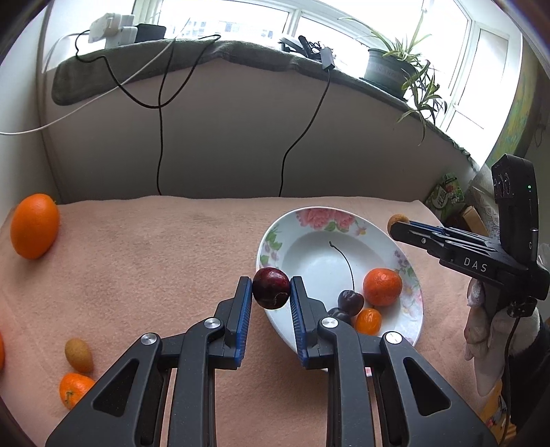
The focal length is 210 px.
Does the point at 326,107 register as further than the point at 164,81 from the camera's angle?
Yes

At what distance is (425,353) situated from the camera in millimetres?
153

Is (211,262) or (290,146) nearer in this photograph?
(211,262)

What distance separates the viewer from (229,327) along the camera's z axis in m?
0.076

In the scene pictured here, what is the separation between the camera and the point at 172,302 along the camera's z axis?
151 millimetres

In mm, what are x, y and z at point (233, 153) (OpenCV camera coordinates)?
(-66, -132, 352)

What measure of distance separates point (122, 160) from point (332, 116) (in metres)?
0.395

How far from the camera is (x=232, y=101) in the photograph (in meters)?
0.286

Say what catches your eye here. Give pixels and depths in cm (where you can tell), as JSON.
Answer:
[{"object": "flowered plate", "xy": [295, 226], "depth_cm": 21.0}, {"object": "small brown fruit", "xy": [79, 355]}, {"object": "salmon-pink cloth", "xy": [154, 248], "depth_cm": 18.0}, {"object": "smaller orange fruit", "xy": [369, 321], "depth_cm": 15.3}, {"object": "dark red cherry", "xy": [271, 288], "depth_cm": 11.1}, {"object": "small mandarin", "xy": [74, 390]}]

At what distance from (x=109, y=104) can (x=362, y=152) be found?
51.7 centimetres

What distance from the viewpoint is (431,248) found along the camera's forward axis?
0.464 ft

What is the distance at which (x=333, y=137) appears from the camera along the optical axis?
386 millimetres

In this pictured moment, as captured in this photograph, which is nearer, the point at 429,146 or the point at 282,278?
the point at 282,278

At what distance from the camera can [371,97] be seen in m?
0.339

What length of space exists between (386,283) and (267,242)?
11.6 centimetres

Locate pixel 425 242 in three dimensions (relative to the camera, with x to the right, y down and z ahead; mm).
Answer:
(136, 12, 149)

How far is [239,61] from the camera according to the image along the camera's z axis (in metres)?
0.242

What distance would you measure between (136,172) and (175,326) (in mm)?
300
